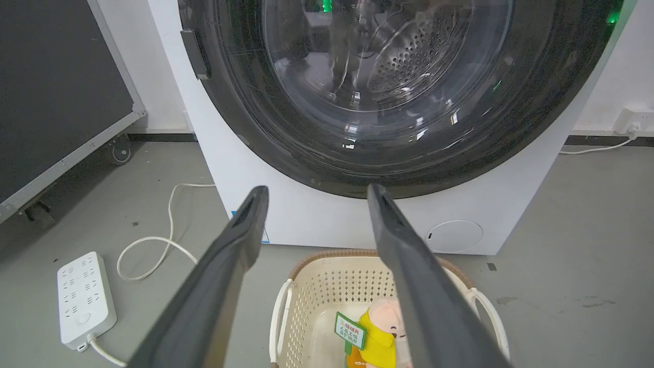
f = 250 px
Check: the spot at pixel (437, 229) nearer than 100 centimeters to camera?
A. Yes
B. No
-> A
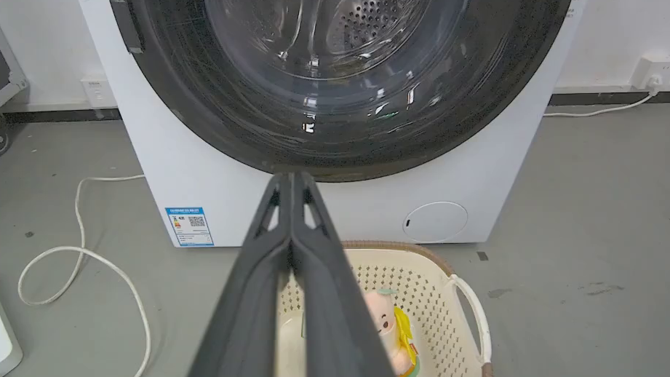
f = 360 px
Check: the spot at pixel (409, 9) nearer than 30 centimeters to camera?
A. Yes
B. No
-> B
